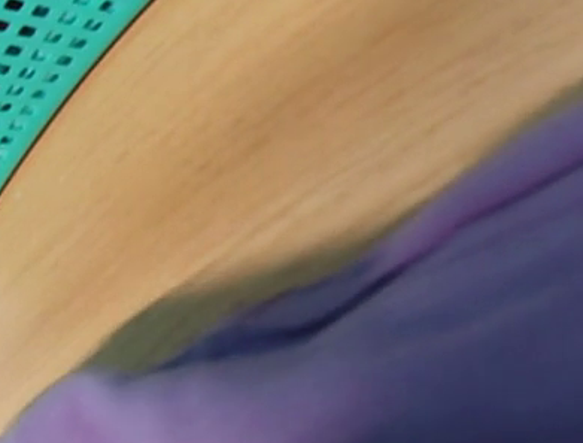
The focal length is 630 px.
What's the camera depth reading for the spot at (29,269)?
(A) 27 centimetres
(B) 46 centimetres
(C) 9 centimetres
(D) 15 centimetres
(A)
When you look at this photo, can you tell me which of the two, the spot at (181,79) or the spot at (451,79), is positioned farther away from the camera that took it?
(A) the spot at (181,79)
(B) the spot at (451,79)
(A)
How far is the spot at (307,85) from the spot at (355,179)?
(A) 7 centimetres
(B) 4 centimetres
(B)
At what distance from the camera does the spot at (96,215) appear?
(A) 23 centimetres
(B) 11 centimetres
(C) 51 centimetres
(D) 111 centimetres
(A)
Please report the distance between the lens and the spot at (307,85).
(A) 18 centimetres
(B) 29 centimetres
(A)
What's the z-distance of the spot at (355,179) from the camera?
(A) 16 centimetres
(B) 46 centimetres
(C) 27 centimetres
(A)
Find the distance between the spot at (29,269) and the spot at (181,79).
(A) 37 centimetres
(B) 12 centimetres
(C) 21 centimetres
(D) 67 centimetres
(B)
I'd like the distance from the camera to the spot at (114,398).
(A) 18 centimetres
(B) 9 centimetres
(A)
